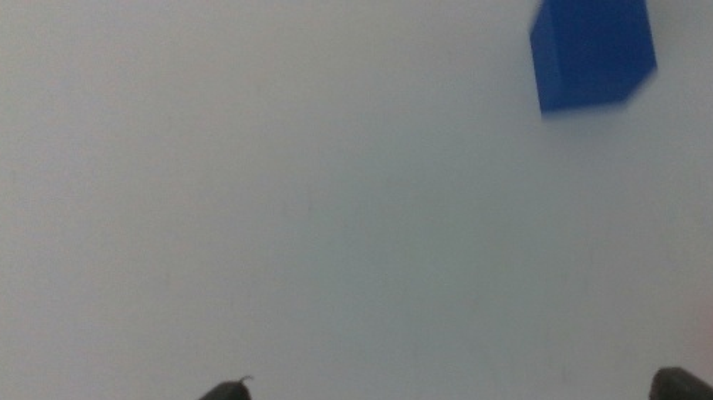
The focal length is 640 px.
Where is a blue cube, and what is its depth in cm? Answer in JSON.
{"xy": [592, 47], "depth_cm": 32.4}
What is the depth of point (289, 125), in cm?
36.5
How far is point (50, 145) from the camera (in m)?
0.360
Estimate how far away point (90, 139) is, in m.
0.361
